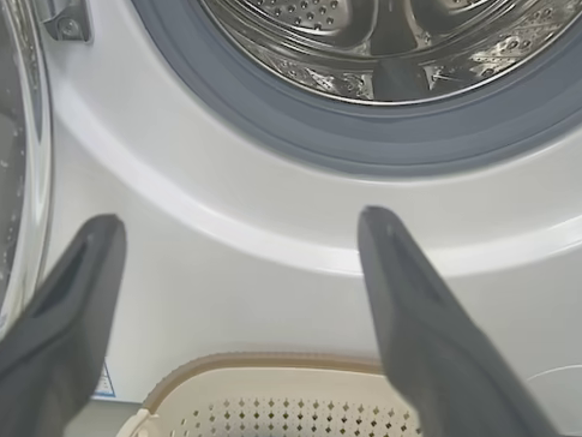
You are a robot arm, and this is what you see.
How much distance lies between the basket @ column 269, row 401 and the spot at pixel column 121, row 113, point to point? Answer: 26.9 centimetres
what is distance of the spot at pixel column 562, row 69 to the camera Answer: 35.8 centimetres
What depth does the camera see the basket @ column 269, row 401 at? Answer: 51.0 centimetres
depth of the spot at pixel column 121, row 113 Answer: 37.0 centimetres
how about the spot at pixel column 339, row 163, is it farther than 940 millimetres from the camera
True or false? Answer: false
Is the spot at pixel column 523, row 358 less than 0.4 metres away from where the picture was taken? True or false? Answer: false
